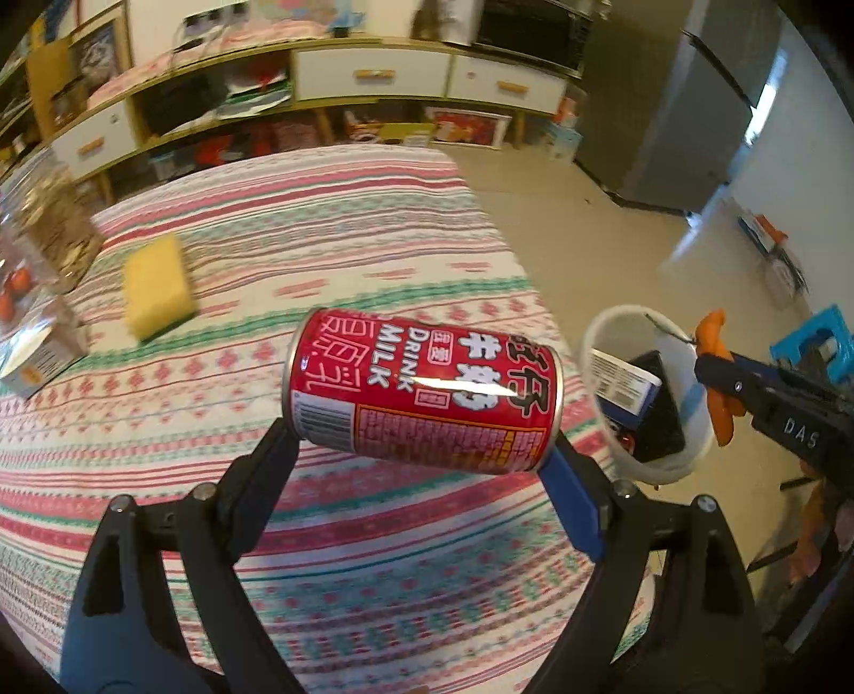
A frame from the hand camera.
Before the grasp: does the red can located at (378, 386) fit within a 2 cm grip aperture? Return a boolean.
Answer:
False
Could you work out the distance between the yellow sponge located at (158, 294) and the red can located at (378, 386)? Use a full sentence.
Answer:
The segment joining the yellow sponge located at (158, 294) and the red can located at (378, 386) has a length of 20.8 cm.
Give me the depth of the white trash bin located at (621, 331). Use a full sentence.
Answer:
From the viewpoint of this photo, the white trash bin located at (621, 331) is 30.6 cm away.
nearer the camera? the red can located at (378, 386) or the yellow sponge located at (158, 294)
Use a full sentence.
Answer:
Between the red can located at (378, 386) and the yellow sponge located at (158, 294), the one closer to the camera is the red can.
